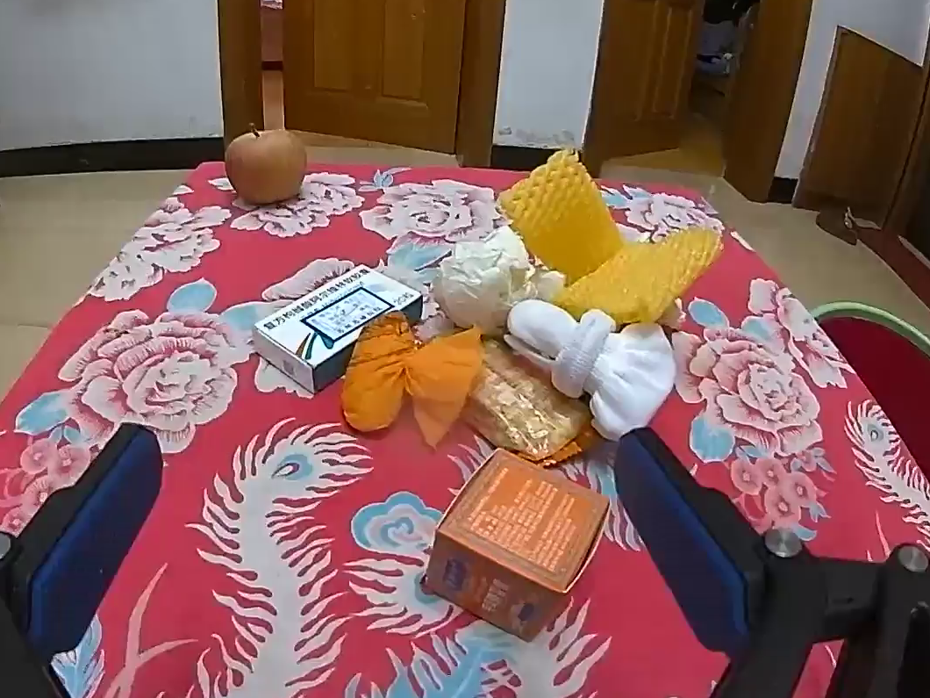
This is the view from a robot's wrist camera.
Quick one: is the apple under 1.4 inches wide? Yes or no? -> no
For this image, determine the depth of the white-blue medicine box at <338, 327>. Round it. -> 11 inches
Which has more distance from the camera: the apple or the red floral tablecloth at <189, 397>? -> the apple
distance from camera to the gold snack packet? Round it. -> 9 inches
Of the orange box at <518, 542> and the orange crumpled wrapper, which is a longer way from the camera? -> the orange crumpled wrapper
